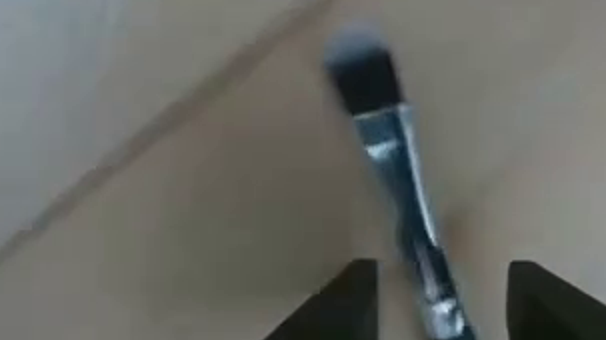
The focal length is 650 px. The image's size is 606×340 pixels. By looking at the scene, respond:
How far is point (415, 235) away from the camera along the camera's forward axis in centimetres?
10.4

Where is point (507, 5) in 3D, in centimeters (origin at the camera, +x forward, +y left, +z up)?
(10.2, -3.3, 2.7)

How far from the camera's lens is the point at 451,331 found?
0.347ft

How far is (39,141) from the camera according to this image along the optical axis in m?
0.096

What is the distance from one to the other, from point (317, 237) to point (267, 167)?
0.045 ft

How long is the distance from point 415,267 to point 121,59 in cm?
5.5

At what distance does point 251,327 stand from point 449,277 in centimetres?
3.3

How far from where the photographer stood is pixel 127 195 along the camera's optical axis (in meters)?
0.098

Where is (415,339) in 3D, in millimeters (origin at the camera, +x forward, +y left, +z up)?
(109, -19, -29)

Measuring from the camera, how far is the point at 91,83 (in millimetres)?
95

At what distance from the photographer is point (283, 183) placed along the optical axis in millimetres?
101

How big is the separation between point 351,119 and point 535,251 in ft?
0.136

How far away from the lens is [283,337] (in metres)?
0.077

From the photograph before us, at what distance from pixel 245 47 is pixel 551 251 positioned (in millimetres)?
63

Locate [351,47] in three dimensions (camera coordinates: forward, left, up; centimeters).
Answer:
(9.9, -0.8, 1.9)

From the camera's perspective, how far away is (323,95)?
0.099 meters

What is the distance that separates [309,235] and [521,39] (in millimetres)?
47

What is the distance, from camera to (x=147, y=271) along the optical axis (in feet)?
0.331
